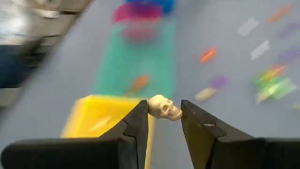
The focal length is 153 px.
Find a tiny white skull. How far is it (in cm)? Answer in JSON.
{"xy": [163, 109], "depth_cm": 10.2}
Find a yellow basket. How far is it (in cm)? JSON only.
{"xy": [101, 117], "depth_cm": 27.9}
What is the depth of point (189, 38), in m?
0.381
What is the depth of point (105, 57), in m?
0.372
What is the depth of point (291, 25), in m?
0.373
